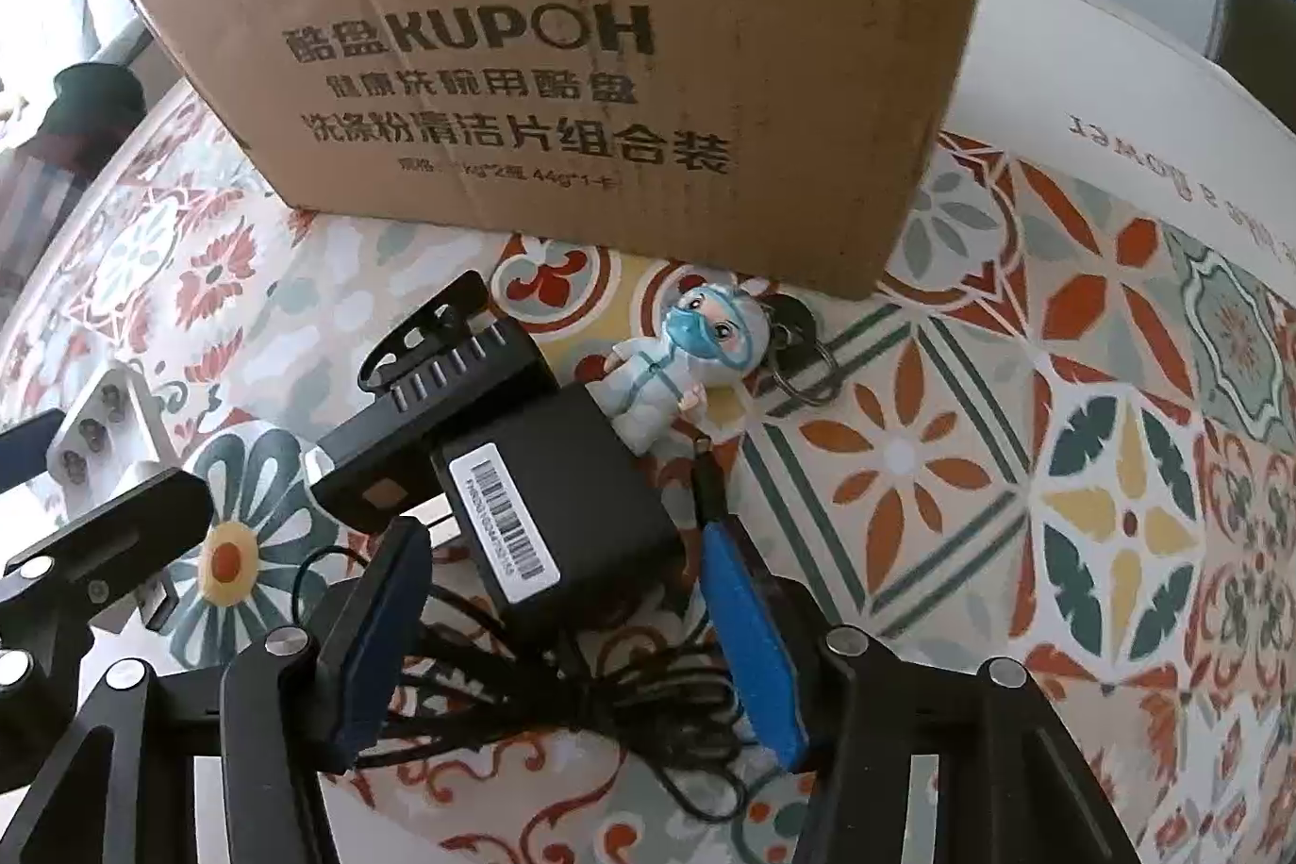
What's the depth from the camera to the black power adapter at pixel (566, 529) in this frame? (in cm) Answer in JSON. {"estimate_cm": 11.8}
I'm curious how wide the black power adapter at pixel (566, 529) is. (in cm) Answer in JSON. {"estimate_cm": 4.0}
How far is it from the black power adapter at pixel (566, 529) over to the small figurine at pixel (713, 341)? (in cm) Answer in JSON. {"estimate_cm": 5.7}
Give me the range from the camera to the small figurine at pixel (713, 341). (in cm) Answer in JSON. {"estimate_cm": 13.7}
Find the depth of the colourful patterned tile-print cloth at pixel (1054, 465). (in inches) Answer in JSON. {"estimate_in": 4.9}
